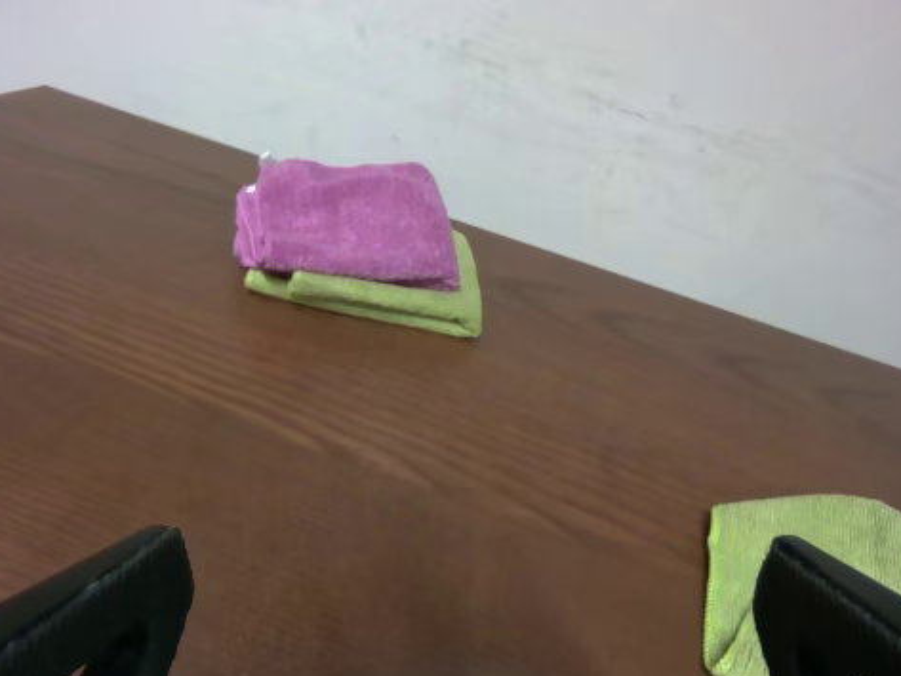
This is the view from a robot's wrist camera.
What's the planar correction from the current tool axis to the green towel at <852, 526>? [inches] right 8.9 in, then down 7.2 in
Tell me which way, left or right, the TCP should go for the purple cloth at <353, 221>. left
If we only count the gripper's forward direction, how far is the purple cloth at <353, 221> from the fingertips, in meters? 0.367 m
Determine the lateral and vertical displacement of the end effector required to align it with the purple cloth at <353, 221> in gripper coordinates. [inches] left 3.3 in, then down 1.7 in
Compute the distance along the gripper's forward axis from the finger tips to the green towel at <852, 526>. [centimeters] 20.8 cm
